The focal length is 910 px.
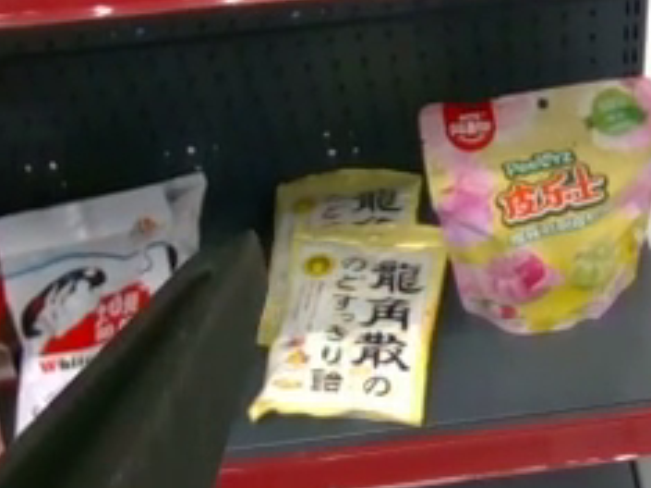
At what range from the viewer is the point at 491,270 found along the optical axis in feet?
2.292

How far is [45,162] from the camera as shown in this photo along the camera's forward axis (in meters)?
0.919

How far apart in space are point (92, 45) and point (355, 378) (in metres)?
0.354

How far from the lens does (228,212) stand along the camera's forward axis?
911mm

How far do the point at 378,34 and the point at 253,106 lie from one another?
13.5cm

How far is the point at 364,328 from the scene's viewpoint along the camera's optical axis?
0.744 meters

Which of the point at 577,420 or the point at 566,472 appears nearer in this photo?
the point at 577,420

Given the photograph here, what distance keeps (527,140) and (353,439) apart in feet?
0.856

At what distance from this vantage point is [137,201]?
2.757ft

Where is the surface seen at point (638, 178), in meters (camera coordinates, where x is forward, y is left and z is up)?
(0.649, -0.232, 0.049)

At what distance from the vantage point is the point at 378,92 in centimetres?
84.3

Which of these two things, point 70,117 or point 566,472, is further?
point 566,472

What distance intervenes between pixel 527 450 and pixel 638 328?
0.141m

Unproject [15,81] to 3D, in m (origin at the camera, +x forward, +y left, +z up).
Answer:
(0.854, 0.248, 0.133)

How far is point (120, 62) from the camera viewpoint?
836 mm

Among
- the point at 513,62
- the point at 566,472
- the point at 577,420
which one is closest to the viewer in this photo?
the point at 577,420

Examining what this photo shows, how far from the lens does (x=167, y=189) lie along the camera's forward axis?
88.3cm

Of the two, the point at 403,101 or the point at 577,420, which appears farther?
the point at 403,101

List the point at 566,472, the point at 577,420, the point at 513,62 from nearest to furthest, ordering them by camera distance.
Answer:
the point at 577,420
the point at 513,62
the point at 566,472

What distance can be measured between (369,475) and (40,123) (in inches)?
17.07

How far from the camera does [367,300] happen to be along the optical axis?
0.764 metres

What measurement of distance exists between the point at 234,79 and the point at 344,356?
0.272 metres

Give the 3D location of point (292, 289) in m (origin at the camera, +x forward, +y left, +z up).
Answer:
(0.784, 0.023, -0.039)
